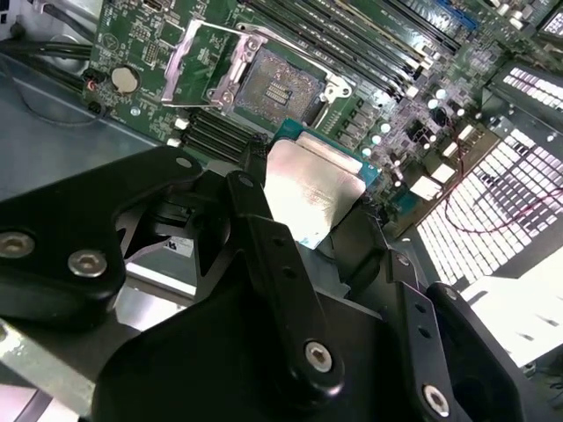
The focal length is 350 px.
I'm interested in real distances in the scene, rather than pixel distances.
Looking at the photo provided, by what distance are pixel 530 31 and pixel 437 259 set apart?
0.540ft

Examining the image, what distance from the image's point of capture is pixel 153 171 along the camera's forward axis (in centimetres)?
9.3

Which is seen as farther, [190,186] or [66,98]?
[66,98]

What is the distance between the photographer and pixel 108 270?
0.203ft

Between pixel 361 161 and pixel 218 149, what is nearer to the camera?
pixel 361 161

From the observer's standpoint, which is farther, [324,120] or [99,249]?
[324,120]

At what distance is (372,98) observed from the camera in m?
0.286

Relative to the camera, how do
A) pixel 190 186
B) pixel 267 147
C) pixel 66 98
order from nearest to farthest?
pixel 190 186 < pixel 267 147 < pixel 66 98

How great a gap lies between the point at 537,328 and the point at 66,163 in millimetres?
602

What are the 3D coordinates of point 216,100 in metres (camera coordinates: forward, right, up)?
(0.289, -0.052, 0.090)

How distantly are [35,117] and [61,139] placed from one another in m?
0.027

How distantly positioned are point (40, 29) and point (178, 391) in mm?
334

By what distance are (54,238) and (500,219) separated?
0.858ft

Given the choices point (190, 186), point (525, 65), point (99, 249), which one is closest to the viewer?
point (99, 249)

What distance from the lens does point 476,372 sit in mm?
90

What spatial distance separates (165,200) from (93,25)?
255mm

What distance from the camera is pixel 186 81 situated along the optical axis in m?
0.282

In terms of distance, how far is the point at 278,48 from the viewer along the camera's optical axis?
10.40 inches

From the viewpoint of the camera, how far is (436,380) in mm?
70

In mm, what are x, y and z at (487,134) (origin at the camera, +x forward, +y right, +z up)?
(281, 169, 61)

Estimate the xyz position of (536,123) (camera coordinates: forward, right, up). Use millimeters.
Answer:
(244, 181, 61)

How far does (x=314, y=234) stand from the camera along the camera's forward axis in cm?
16.1

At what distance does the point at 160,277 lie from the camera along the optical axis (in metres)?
0.200
